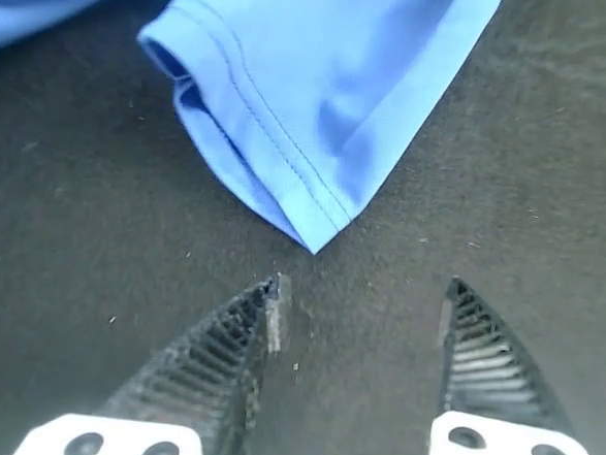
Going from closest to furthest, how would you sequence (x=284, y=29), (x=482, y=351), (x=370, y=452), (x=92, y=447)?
(x=92, y=447)
(x=482, y=351)
(x=284, y=29)
(x=370, y=452)

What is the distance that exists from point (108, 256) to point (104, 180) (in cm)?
3.1

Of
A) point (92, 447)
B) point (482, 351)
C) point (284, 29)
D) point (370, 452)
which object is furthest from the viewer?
point (370, 452)

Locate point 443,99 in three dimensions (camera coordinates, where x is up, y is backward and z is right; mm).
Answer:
(51, -185, 55)

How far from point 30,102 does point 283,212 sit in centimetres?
10.4

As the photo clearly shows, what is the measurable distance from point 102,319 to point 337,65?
140 mm

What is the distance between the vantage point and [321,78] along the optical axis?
18.0 centimetres

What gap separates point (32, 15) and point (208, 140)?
77 millimetres

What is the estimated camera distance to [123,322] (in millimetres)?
195

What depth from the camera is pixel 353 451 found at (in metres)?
0.21

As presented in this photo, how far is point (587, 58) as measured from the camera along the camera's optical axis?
0.18 m

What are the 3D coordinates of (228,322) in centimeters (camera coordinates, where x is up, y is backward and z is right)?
(-2.2, -11.0, -1.7)

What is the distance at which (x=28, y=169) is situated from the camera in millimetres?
181

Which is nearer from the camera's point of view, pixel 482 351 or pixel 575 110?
pixel 482 351

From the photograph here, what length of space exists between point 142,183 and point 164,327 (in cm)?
6.1

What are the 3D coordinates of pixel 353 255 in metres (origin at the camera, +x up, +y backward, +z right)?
(-0.012, -0.194, 0.021)

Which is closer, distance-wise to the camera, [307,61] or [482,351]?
[482,351]

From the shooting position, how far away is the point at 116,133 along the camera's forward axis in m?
0.18

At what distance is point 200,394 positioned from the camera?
90 mm

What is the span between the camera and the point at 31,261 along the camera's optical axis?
0.19 metres

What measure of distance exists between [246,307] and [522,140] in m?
0.14

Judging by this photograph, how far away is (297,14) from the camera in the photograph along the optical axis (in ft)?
0.56

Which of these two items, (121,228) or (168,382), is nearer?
(168,382)
